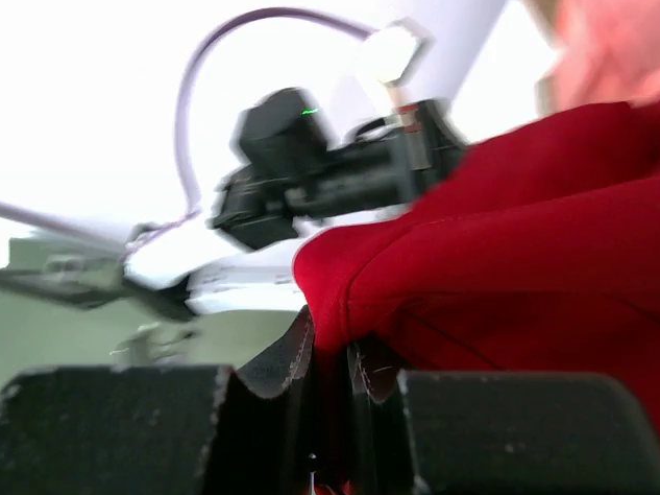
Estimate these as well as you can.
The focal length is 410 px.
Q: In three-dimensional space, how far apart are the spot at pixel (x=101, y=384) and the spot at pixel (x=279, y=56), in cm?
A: 74.1 cm
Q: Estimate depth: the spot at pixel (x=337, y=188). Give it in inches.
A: 14.4 in
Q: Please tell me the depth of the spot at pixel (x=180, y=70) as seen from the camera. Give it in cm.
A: 69.8 cm
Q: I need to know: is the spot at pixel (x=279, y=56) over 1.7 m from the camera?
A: no
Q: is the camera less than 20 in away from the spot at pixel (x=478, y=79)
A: no
